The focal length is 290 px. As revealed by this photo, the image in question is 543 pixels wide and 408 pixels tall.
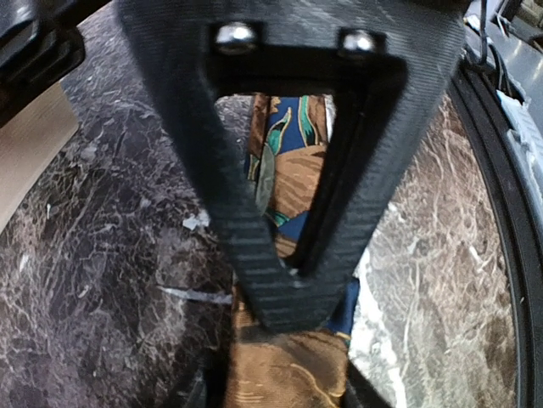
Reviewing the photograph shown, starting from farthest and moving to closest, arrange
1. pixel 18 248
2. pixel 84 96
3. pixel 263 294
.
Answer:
1. pixel 84 96
2. pixel 18 248
3. pixel 263 294

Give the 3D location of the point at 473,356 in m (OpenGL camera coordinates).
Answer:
(0.100, -0.073, -0.102)

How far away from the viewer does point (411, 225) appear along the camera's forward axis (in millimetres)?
135

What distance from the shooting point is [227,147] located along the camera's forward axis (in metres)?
0.05

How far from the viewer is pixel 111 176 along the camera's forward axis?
13.4cm

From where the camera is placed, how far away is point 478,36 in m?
0.27

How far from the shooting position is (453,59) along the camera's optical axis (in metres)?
0.04

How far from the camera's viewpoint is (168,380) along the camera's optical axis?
92 millimetres

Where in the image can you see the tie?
(293, 183)

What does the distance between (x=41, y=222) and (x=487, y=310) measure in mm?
232

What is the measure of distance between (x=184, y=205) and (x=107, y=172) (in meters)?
0.05

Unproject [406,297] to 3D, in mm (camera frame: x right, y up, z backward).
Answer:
(64, -42, -116)

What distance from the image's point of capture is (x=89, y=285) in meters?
0.11

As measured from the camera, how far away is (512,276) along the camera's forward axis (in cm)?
12.4

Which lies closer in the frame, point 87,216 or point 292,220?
point 292,220

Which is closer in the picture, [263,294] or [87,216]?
[263,294]

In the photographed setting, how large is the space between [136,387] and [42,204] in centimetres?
10.2

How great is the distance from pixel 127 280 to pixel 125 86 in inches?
5.17
